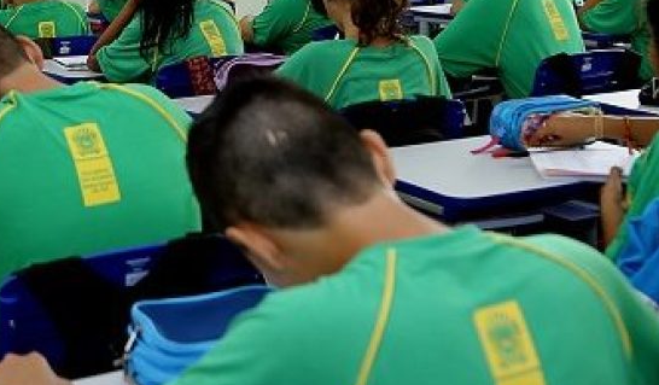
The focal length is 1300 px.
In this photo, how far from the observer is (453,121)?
3.37 meters

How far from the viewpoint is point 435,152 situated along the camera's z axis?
123 inches

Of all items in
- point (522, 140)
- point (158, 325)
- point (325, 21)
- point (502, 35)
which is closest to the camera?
point (158, 325)

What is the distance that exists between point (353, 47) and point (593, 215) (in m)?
0.91

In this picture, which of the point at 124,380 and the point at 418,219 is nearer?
the point at 418,219

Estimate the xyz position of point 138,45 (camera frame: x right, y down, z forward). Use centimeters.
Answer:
(-68, -53, 460)

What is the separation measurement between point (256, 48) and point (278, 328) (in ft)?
14.8

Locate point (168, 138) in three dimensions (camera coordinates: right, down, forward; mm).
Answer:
(-268, -90, 2156)

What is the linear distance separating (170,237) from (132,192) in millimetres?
103

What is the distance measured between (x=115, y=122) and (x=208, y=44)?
8.64 ft

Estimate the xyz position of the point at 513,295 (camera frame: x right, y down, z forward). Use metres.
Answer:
(0.16, 0.09, 1.18)

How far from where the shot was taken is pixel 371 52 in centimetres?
345

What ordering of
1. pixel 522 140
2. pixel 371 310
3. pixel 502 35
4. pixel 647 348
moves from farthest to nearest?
1. pixel 502 35
2. pixel 522 140
3. pixel 647 348
4. pixel 371 310

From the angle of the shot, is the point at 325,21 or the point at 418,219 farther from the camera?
the point at 325,21

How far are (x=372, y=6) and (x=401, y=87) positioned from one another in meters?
0.23

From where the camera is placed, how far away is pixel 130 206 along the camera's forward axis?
6.87 ft

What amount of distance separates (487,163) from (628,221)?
86 cm

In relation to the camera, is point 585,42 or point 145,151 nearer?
point 145,151

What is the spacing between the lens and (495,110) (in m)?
3.10

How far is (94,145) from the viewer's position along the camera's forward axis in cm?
209

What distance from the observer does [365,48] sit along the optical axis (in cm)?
346

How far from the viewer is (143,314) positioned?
1.64 m

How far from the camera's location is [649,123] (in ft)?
9.82
